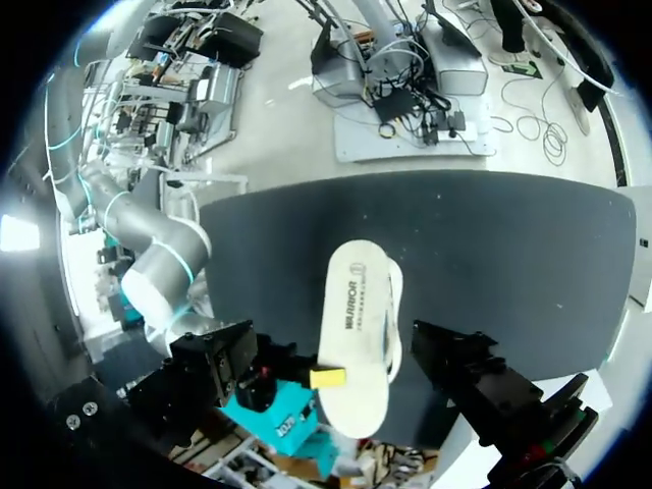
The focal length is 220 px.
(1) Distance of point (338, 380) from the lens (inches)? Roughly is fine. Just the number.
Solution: 8
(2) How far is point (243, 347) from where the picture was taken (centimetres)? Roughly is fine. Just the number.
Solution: 8
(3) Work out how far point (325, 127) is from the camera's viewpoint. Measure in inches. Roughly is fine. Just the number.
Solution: 44
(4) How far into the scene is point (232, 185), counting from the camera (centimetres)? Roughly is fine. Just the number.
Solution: 152
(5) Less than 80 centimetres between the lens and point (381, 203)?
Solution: yes
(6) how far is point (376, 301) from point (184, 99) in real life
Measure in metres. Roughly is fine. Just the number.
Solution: 2.16
